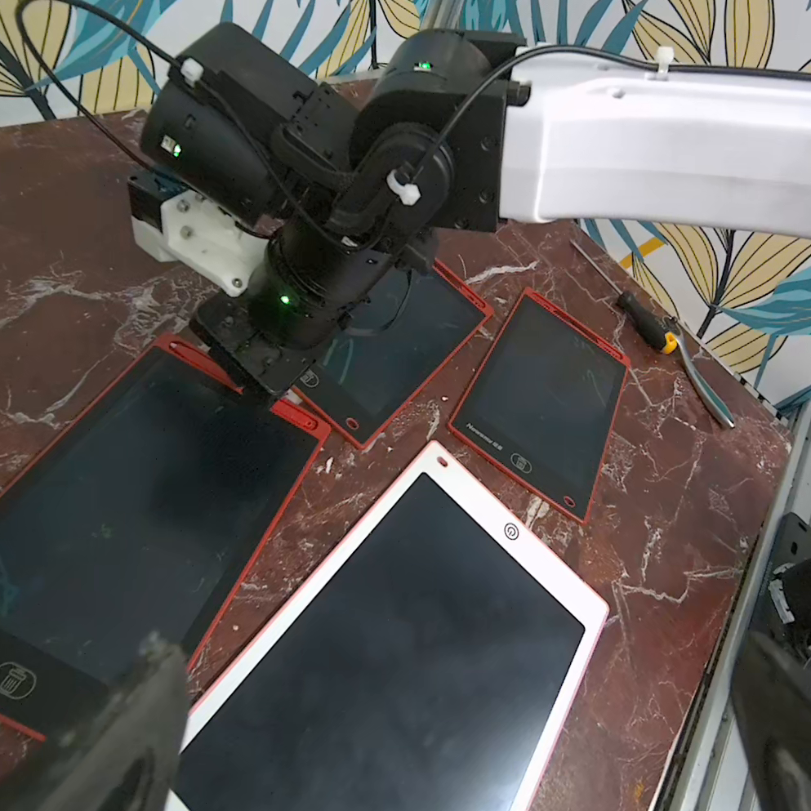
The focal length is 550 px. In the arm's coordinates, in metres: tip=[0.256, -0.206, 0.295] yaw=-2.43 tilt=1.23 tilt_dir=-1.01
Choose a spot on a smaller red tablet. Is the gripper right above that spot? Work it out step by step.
Smaller red tablet: at (538, 405)
Spot straight below the gripper: (246, 802)
Gap right in the picture ≈ 0.201 m
Gap up in the picture ≈ 0.291 m
Picture right, in the arm's axes = (cos(yaw), sin(yaw)) = (cos(-2.43), sin(-2.43)) = (-0.757, -0.653)
Picture up, in the arm's axes = (-sin(yaw), cos(yaw)) = (0.653, -0.757)
Move = gap right × picture right + gap up × picture up = 0.201 × (-0.757, -0.653) + 0.291 × (0.653, -0.757) = (0.038, -0.352) m
Goal = tip + move = (0.256, -0.206) + (0.038, -0.352) = (0.294, -0.558) m
Length of the move = √(0.038² + (-0.352)²) = 0.354 m
Lined up (within 0.02 m)? 0.354 ≥ 0.02, so no
